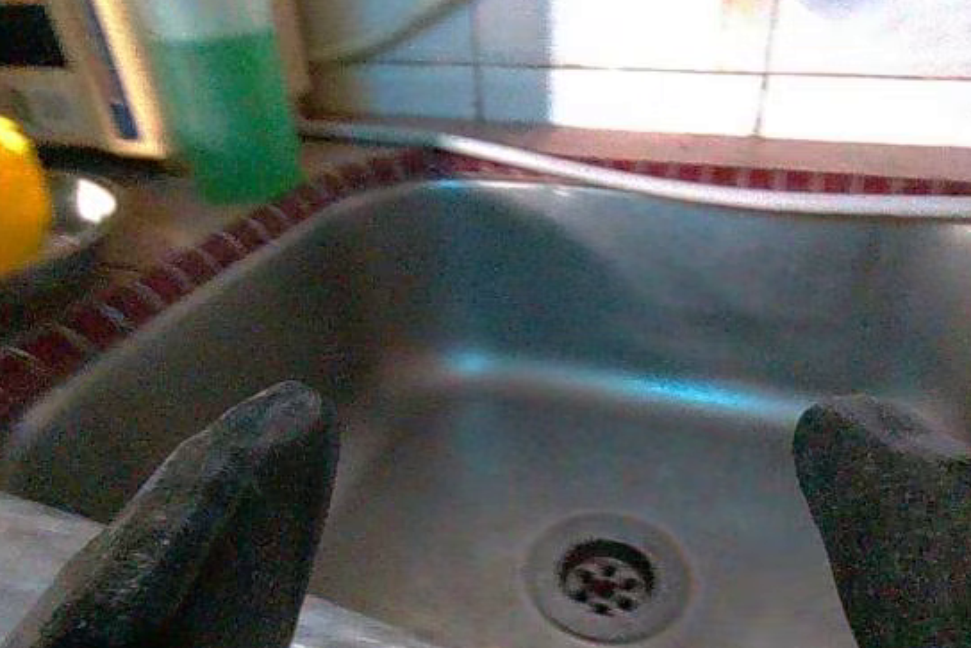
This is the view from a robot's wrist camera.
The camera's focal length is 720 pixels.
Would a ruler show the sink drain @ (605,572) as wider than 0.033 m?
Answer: Yes.
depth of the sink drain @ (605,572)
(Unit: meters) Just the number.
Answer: 0.374
